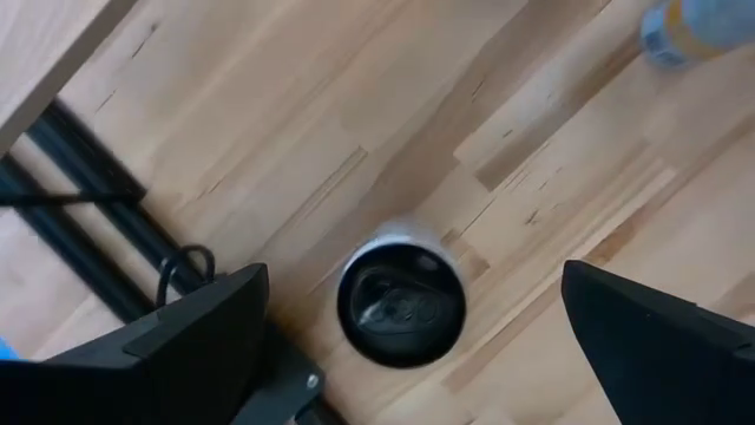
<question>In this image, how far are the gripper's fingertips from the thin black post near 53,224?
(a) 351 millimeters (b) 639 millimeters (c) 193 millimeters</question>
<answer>a</answer>
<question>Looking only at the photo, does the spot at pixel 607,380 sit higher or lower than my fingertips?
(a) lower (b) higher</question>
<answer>a</answer>
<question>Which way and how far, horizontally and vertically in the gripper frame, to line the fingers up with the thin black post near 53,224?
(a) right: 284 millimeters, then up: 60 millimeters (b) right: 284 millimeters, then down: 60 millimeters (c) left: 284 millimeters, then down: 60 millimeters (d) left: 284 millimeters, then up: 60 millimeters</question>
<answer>c</answer>
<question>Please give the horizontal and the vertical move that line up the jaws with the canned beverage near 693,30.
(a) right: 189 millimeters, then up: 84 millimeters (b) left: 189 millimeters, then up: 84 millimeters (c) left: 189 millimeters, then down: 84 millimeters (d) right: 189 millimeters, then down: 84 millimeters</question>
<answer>a</answer>
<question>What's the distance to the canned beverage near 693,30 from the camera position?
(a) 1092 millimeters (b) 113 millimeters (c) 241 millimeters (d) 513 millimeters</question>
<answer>c</answer>
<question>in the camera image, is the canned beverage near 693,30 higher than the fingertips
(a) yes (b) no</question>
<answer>a</answer>
